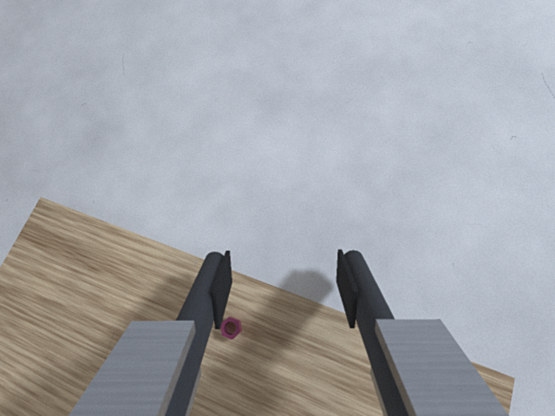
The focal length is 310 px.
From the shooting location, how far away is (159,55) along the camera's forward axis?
22.4 cm

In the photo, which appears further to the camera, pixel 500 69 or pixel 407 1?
pixel 407 1

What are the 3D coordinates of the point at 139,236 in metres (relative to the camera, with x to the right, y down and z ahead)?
(-0.083, 0.017, 0.184)

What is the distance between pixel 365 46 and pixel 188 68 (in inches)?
4.82

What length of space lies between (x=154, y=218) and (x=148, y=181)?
2.6 centimetres

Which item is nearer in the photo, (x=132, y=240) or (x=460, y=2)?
(x=132, y=240)

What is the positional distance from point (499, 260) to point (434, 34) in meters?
0.147

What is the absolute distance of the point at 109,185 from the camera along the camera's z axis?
0.651 ft

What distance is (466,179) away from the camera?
0.171 meters

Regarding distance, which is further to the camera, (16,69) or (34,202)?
(16,69)

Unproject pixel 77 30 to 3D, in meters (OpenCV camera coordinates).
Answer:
(-0.158, -0.140, 0.242)

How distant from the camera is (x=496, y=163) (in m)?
0.171

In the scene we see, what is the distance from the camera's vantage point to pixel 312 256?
170 mm

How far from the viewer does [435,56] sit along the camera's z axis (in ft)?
0.640

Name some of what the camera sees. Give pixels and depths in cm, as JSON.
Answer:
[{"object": "nut", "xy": [225, 328], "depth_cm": 16.0}]

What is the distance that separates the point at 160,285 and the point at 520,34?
0.267m

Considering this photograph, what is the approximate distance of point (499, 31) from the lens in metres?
0.194

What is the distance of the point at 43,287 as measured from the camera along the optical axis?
0.183 m
